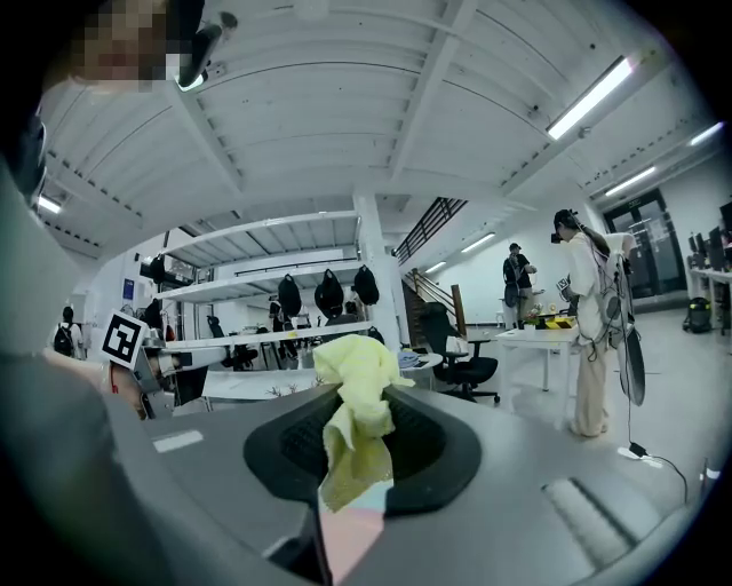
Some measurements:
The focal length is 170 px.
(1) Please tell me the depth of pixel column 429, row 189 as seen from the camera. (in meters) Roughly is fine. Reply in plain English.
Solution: From the viewpoint of this photo, pixel column 429, row 189 is 2.21 meters away.
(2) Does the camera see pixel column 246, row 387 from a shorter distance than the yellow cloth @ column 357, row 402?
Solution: no
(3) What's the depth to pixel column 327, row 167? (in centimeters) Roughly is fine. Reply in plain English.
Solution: Along the camera's viewing axis, pixel column 327, row 167 is 193 centimeters out.
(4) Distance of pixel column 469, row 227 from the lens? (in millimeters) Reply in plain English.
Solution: In this image, the depth of pixel column 469, row 227 is roughly 4005 millimeters.
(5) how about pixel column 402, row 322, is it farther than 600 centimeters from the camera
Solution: no
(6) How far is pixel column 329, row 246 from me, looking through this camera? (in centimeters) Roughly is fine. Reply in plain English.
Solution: Pixel column 329, row 246 lies at roughly 186 centimeters from the camera.
